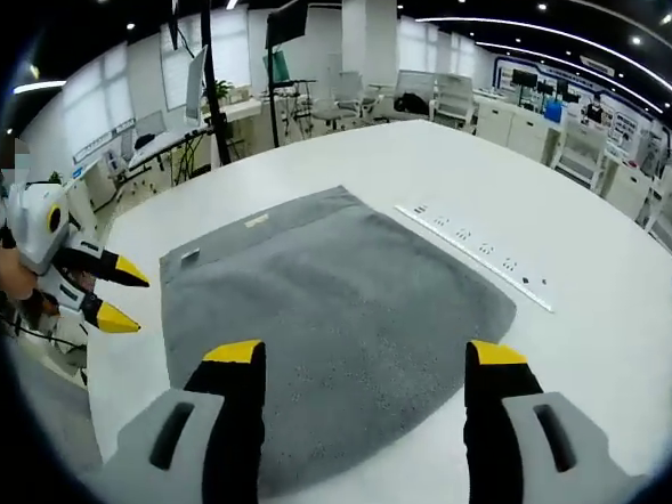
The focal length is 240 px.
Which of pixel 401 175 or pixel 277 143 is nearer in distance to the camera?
pixel 401 175

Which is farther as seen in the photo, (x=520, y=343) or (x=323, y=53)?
(x=323, y=53)

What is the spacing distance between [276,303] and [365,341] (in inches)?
4.13

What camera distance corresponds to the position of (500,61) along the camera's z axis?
389.7 centimetres

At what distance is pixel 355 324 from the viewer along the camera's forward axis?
0.232m

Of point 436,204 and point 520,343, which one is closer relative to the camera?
point 520,343

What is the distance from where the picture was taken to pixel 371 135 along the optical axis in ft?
2.286

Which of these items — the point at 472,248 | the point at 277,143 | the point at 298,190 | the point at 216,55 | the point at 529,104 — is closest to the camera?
the point at 472,248

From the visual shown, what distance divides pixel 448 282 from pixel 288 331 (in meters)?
0.186

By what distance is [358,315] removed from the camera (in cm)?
23.9

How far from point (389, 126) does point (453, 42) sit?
6.329 m

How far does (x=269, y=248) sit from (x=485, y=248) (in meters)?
0.301

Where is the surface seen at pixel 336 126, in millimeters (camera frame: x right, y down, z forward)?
(-26, -1588, 2760)

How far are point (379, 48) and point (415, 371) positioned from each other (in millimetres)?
4618

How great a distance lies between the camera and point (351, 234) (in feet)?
1.100

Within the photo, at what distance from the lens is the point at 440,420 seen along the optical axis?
0.150m

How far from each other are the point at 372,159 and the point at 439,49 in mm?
6228

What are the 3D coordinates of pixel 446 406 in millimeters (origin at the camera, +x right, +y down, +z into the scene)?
(89, 134, 158)

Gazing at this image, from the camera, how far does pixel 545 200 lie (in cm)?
37.4

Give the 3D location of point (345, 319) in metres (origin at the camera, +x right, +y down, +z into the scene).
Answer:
(0.008, 0.068, 0.237)

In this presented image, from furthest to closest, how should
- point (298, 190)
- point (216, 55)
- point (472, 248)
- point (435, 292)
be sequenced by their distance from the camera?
point (216, 55) > point (298, 190) > point (472, 248) > point (435, 292)

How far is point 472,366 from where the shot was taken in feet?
0.301

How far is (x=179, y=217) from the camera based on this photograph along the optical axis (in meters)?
0.421
